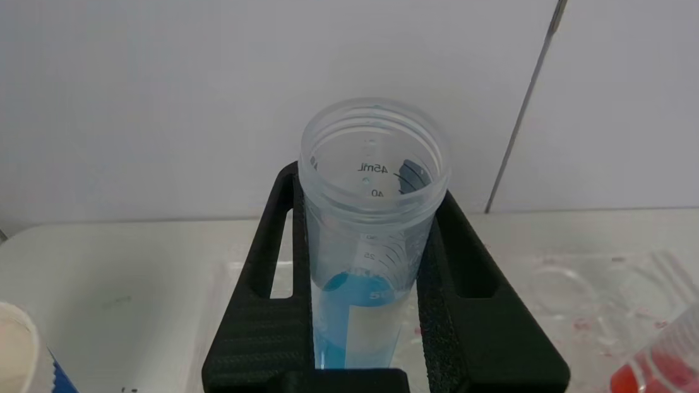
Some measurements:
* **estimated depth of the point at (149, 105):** 259 millimetres.
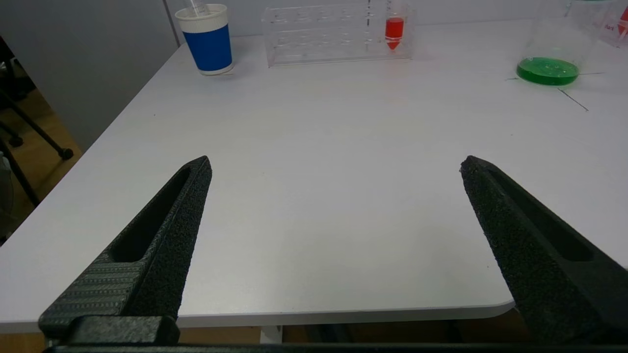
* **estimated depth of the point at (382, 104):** 415 millimetres.
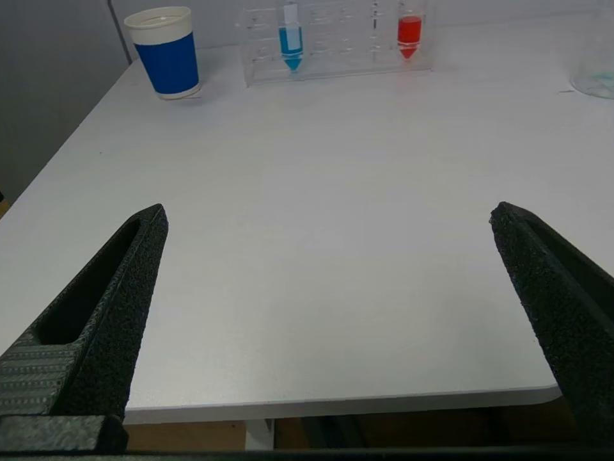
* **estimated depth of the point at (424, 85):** 485 millimetres.
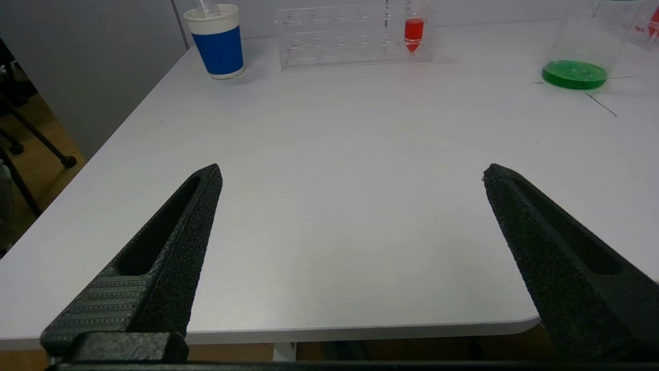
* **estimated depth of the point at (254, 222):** 287 millimetres.
